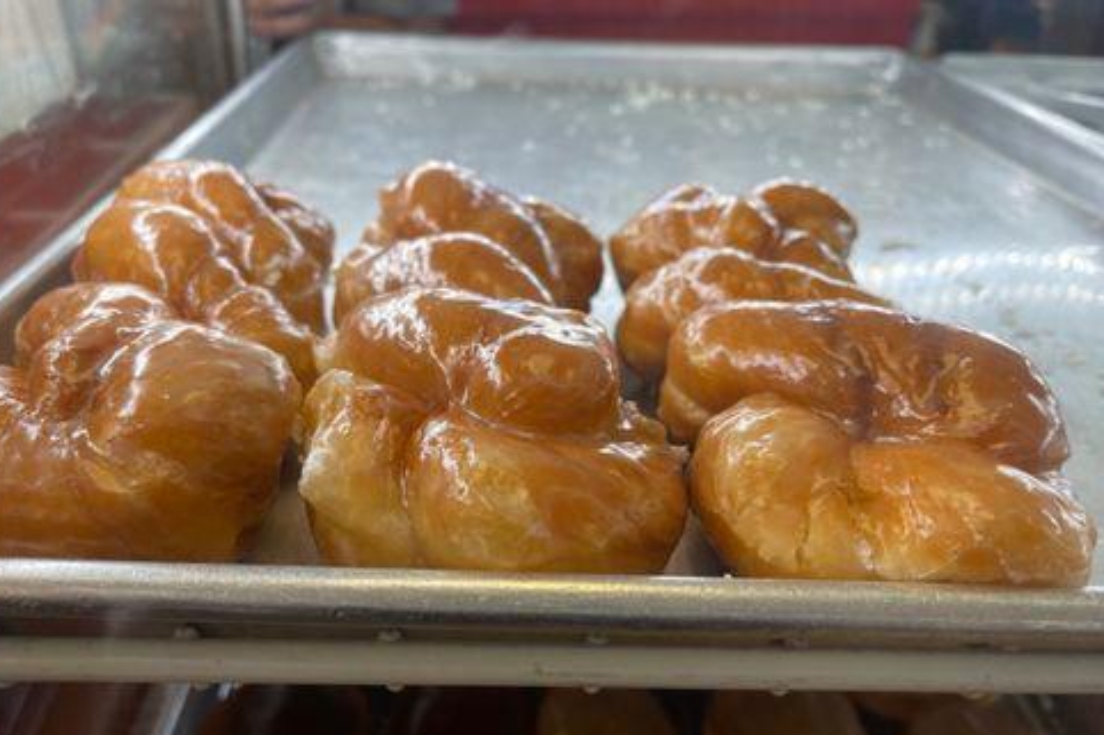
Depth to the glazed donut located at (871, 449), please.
32.9 centimetres
